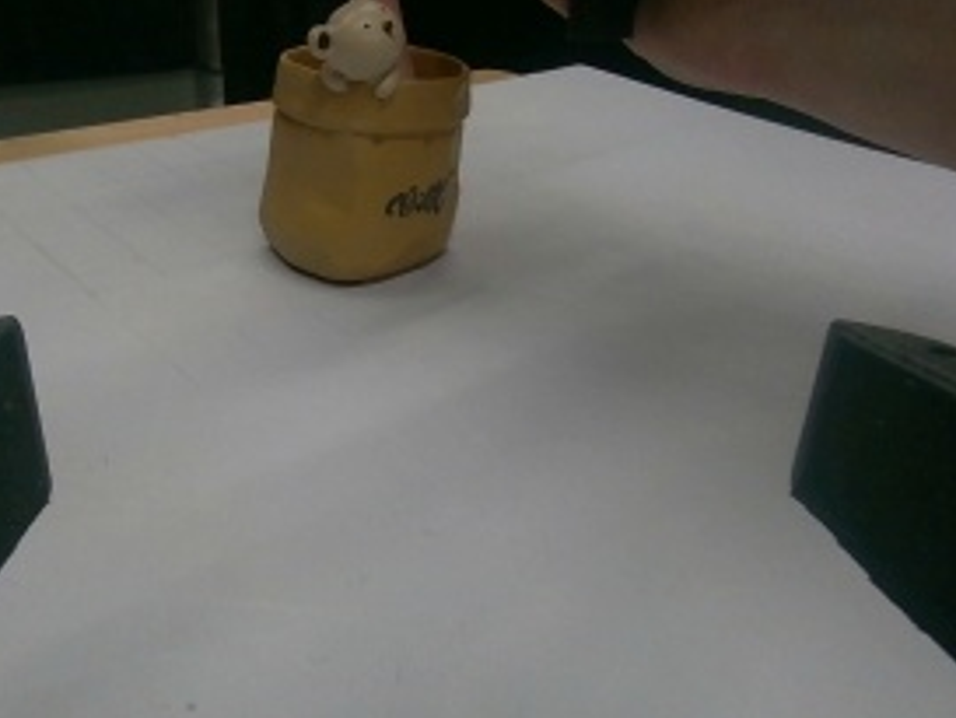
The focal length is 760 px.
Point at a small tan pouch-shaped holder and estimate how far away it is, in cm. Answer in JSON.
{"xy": [358, 208], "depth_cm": 29.2}
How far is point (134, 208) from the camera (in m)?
0.357
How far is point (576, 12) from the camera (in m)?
0.265
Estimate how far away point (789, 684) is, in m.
0.170
